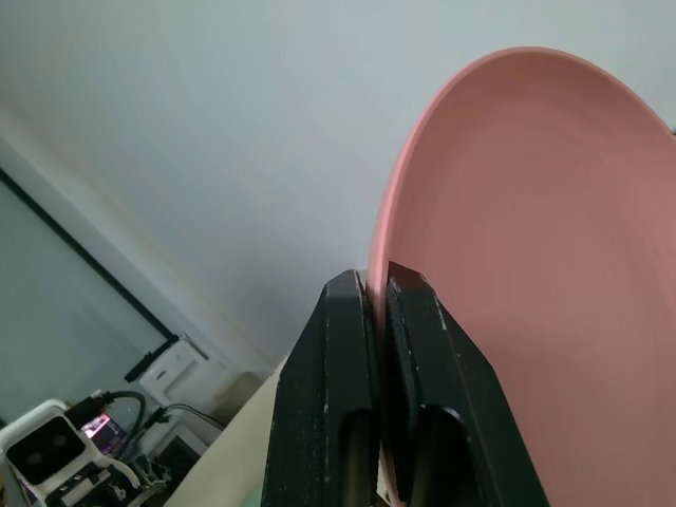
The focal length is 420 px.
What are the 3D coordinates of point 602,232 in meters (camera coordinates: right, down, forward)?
(0.110, -0.008, 0.169)

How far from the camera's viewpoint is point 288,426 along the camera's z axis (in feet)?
0.20

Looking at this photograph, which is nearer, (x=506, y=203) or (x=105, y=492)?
(x=506, y=203)

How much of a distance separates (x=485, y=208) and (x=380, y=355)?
80 mm

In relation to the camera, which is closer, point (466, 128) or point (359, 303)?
point (359, 303)

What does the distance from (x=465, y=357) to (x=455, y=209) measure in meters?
0.07

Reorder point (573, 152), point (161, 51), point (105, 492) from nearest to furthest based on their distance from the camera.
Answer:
point (573, 152), point (105, 492), point (161, 51)

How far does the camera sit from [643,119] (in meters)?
0.17

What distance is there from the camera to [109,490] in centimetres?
30.3

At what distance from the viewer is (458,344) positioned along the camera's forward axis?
67 millimetres

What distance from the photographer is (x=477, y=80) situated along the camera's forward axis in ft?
0.40

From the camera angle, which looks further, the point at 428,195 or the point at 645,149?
the point at 645,149

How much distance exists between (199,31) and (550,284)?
0.87m

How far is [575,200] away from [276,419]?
15.4 centimetres

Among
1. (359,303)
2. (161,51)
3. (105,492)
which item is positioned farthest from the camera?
(161,51)

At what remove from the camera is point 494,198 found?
140 millimetres

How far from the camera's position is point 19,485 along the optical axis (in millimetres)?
297

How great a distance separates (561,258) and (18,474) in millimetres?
367

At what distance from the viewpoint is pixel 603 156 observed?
171mm

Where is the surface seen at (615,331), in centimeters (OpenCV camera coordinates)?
(10.7, 3.0, 15.7)

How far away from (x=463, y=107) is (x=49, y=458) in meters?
0.35

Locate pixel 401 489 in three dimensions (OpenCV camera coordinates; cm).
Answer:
(1.2, 4.0, 7.0)

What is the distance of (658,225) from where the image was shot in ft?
0.57
